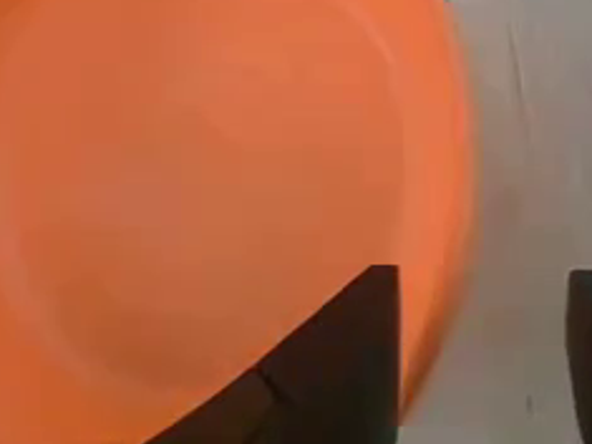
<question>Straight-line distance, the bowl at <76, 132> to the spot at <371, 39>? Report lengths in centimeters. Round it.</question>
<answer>6 centimeters.</answer>
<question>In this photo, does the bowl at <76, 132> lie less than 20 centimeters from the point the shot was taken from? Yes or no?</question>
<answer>Yes.</answer>
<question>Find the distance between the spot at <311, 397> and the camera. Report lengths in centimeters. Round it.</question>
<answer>7 centimeters.</answer>
